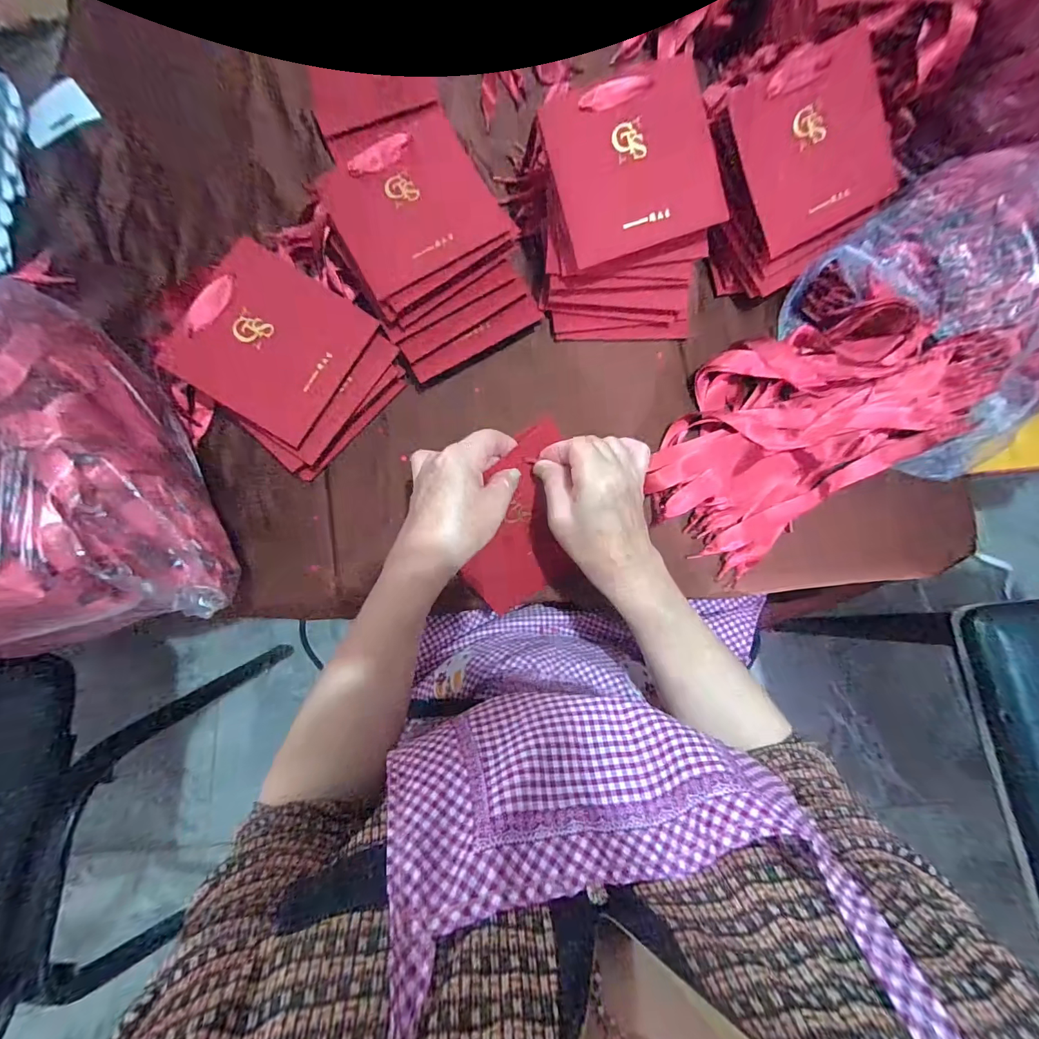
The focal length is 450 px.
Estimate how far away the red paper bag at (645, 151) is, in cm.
40.2
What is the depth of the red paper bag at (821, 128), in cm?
42.0
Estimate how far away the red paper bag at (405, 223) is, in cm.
42.5
